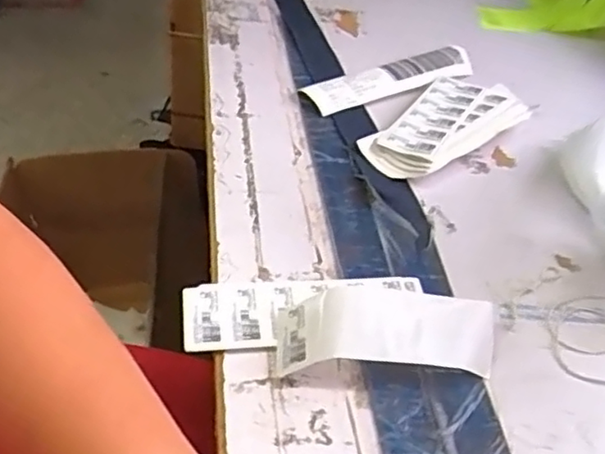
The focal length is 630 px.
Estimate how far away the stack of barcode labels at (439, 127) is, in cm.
60.0
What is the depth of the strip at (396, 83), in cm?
65.7
